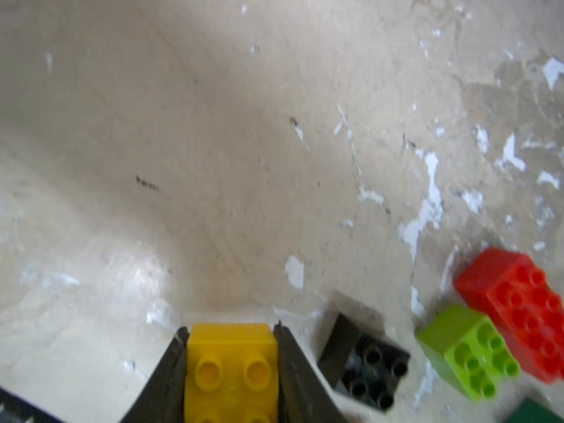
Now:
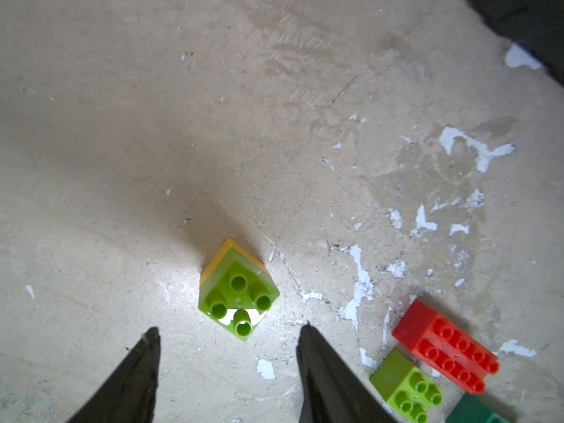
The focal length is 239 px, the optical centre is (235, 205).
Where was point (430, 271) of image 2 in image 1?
[509, 218]
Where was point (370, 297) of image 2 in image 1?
[437, 225]
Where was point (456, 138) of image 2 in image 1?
[560, 74]
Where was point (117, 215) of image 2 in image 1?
[180, 12]
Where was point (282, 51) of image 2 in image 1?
out of view
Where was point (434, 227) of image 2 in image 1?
[522, 166]
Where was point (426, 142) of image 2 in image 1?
[529, 66]
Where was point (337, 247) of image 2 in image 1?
[413, 147]
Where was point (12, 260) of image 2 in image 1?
[41, 15]
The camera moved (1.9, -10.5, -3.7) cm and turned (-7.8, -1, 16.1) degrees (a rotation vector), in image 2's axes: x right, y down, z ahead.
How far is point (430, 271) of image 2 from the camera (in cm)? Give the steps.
Match in image 1: (509, 218)
Lens distortion: small
Corrected for the turn = (509, 218) rotated by (7.8, 1, -16.1) degrees = (514, 105)
Disparity in y = 105 − 271 = -166 px
Pixels from centre = 105 − 205 = -100 px
Depth = (focal length × move down − pixels from centre × move ahead) / disparity = (239 × (-10.5) − (-100) × (-3.7)) / (-166) = (-2509.5 − 370) / (-166) = -2879.5 / (-166) = 17.3 cm
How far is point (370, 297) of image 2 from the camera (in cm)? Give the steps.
Match in image 1: (437, 225)
Lens distortion: small, but non-square pixels can throw off triangulation
Depth ≈ 17.5 cm
